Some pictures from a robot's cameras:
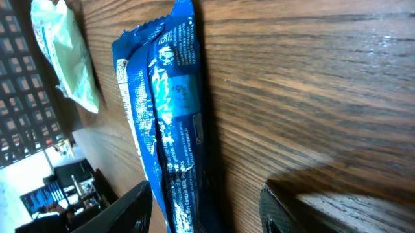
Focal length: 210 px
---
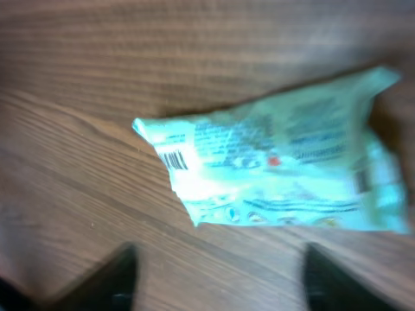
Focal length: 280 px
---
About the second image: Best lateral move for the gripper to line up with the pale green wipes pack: right.
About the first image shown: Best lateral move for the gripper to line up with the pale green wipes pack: left.
